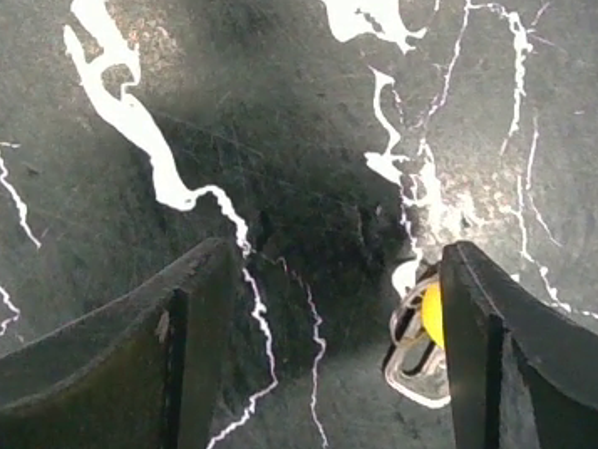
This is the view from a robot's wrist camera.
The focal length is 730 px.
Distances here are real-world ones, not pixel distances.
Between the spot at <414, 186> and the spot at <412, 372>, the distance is 4.7 cm.
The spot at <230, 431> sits 18.0 cm from the camera.
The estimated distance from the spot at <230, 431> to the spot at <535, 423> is 12.2 cm.
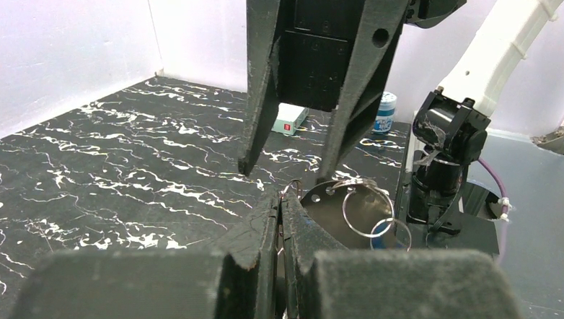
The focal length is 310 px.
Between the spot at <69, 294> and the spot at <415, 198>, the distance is 48.4 cm.
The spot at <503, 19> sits 37.0 cm from the camera.
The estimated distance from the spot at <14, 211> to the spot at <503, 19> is 67.9 cm.
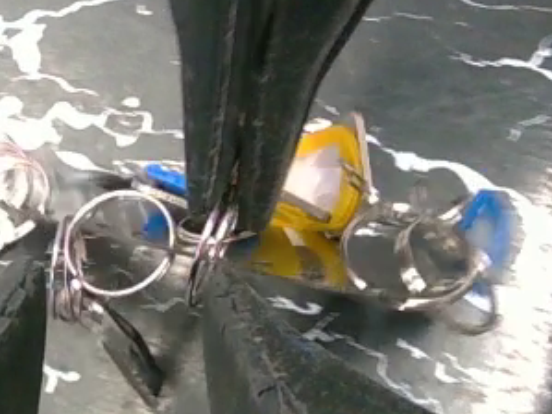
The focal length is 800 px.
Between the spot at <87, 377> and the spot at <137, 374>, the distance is 1.7 cm.
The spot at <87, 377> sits 23.4 cm from the camera.
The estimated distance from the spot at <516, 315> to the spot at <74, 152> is 14.2 cm.
